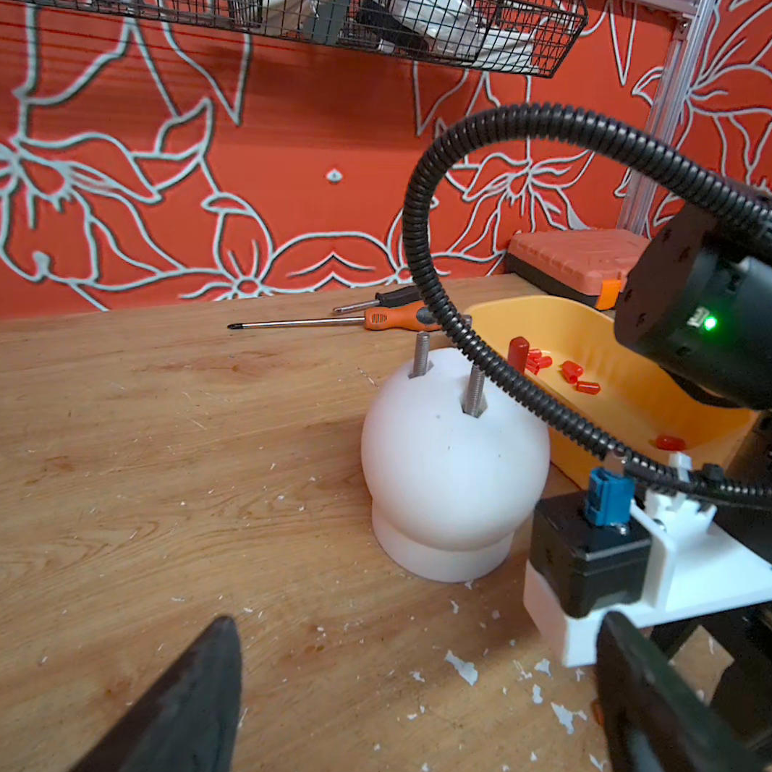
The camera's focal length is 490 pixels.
Q: fingers to the yellow tray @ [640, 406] how far
Answer in inches.
A: 17.5
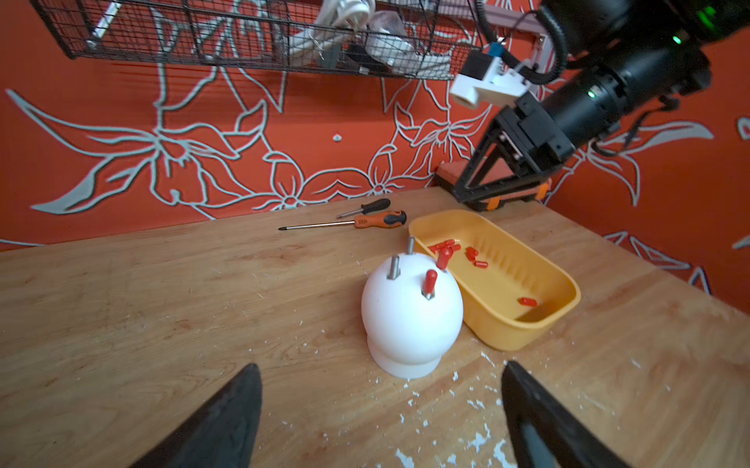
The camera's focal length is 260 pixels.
Q: fingers to the yellow tray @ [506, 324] how far
Answer in inches.
A: 10.5
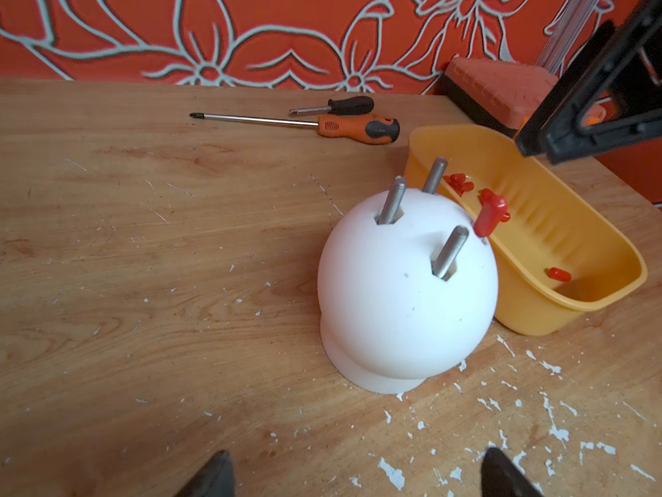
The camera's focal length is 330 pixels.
Q: fingers to the yellow tray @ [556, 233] how far
Answer in inches.
A: 15.2
